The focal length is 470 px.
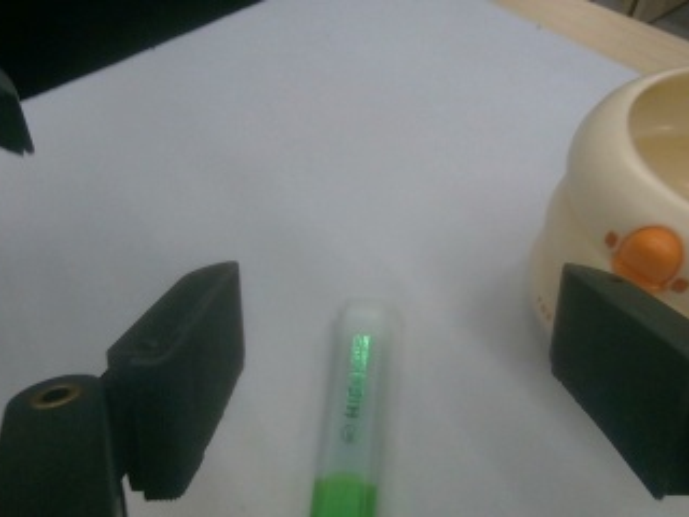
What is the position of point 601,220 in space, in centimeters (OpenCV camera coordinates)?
(8.2, -1.2, 14.6)

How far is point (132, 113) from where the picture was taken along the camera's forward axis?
0.342 metres

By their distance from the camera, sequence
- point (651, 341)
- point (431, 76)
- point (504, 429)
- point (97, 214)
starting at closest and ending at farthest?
point (651, 341), point (504, 429), point (97, 214), point (431, 76)

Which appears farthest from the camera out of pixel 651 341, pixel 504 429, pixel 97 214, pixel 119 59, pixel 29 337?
pixel 119 59

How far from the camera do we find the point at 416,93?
1.078 ft

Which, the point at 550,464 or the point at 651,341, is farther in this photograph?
the point at 550,464

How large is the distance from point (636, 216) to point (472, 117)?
19.2 cm

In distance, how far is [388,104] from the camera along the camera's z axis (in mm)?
325

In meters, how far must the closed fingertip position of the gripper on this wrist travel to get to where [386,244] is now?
0.144

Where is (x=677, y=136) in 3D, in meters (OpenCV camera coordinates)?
(0.132, -0.048, 0.182)

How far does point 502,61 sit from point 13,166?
352 millimetres

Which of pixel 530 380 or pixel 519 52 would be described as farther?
pixel 519 52

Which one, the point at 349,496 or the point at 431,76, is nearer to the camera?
the point at 349,496

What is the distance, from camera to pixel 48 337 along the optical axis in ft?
0.785

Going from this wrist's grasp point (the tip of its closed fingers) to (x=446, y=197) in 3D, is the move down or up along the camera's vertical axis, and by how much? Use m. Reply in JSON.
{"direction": "up", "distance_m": 0.042}

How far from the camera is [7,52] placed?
0.427 metres

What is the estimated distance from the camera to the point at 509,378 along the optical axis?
206 millimetres

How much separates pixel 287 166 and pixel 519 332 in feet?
0.555

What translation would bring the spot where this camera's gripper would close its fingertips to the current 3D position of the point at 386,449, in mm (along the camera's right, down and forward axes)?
(6, 73, 82)

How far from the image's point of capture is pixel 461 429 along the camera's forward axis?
195mm

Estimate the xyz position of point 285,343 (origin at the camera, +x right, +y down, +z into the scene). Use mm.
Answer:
(-28, 41, 226)

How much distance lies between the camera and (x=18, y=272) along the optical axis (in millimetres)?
265

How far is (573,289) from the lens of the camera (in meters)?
0.092

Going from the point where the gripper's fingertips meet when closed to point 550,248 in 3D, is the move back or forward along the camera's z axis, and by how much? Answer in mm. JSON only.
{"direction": "forward", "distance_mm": 78}

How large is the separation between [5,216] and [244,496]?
232mm

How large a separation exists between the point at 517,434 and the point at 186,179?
236 millimetres

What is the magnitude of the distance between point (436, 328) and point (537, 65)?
0.755 feet
